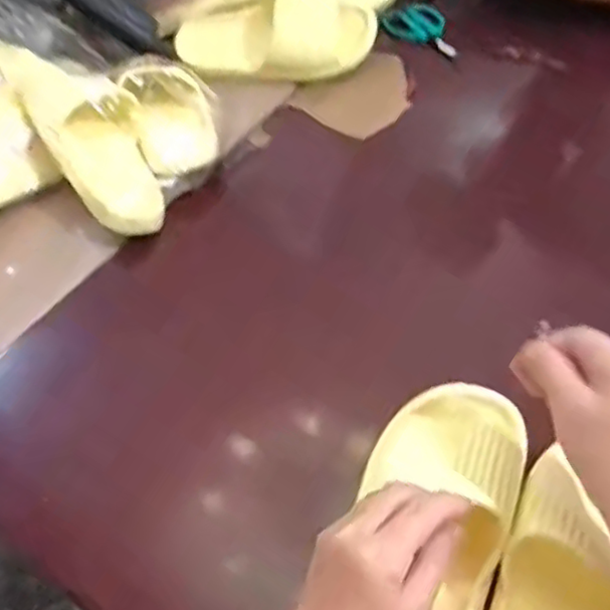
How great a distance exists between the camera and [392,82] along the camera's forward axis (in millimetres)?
861

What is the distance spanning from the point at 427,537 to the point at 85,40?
831mm

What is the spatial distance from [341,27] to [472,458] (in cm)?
61.7

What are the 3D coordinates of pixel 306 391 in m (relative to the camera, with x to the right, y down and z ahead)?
(0.002, 0.183, 1.396)

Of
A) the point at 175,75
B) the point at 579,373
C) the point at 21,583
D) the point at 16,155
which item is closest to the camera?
the point at 579,373

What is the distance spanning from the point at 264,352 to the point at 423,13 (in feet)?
2.162

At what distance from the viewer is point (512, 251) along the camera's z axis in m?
1.001

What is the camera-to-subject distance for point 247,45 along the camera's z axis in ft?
3.001

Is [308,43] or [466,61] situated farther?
[466,61]

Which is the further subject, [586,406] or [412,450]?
[412,450]

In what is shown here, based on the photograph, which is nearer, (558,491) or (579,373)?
(579,373)

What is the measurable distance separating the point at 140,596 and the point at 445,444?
3.126 feet

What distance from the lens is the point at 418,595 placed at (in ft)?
1.210

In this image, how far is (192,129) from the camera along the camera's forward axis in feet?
2.532

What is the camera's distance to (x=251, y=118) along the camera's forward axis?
0.875 m

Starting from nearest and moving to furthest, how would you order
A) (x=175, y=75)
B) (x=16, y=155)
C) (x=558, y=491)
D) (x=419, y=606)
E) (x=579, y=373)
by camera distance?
1. (x=419, y=606)
2. (x=579, y=373)
3. (x=558, y=491)
4. (x=16, y=155)
5. (x=175, y=75)

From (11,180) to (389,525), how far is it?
574 millimetres

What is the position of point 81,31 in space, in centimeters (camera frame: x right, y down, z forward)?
(-31.0, -38.0, 92.2)

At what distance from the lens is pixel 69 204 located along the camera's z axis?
2.470 feet

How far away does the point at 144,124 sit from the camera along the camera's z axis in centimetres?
73.7

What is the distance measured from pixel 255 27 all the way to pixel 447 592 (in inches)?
29.96

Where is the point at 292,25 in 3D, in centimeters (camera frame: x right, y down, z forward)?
(-1.5, -35.4, 84.8)

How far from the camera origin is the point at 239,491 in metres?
1.404
